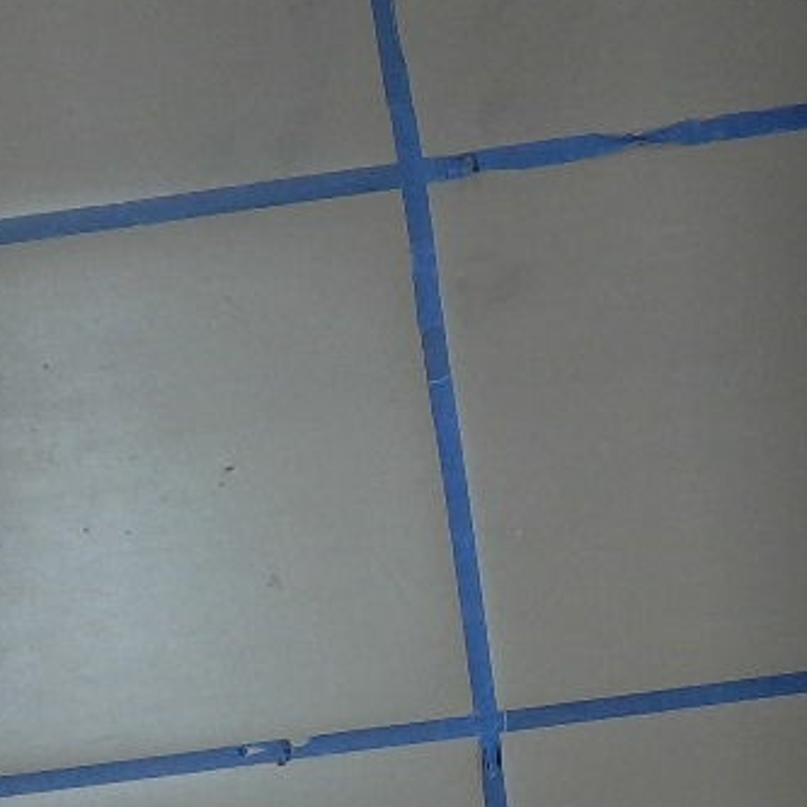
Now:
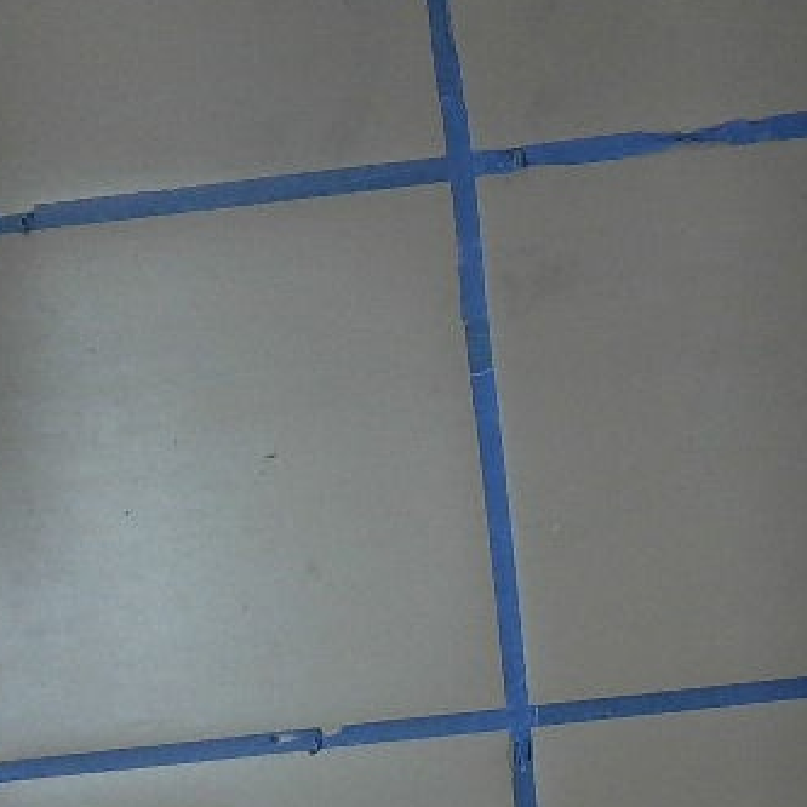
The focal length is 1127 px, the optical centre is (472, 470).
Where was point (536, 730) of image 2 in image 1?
[505, 736]
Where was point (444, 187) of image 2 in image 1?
[396, 194]
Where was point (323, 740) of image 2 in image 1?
[291, 751]
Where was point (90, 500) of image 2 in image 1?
[49, 517]
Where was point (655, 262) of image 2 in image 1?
[611, 265]
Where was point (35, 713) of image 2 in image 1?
[0, 732]
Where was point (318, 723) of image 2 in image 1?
[286, 734]
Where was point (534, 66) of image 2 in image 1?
[483, 70]
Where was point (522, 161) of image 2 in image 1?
[473, 166]
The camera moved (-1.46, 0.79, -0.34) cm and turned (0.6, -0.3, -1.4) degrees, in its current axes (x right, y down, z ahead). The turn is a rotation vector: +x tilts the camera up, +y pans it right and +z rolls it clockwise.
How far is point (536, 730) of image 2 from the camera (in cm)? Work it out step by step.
Same point in image 1: (505, 736)
Lens distortion: small
Without the rotation = (505, 736) rotated by (-0.6, 0.3, 1.4) degrees = (504, 749)
Parallax in x = 504 − 536 = -32 px
Pixels from centre = 504 − 472 = 32 px
Depth = (focal length × move right − pixels from centre × move ahead) / parallax = (1127 × (-1.46) − 32 × (-0.34)) / (-32) = (-1645.42 − (-10.88)) / (-32) = -1634.54 / (-32) = 51.1 cm
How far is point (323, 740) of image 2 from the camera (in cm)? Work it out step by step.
Same point in image 1: (291, 751)
Lens distortion: small
Without the rotation = (291, 751) rotated by (-0.6, 0.3, 1.4) degrees = (290, 759)
Parallax in x = 290 − 323 = -33 px
Pixels from centre = 290 − 472 = -182 px
Depth = (focal length × move right − pixels from centre × move ahead) / parallax = (1127 × (-1.46) − (-182) × (-0.34)) / (-33) = (-1645.42 − 61.88) / (-33) = -1707.3 / (-33) = 51.7 cm
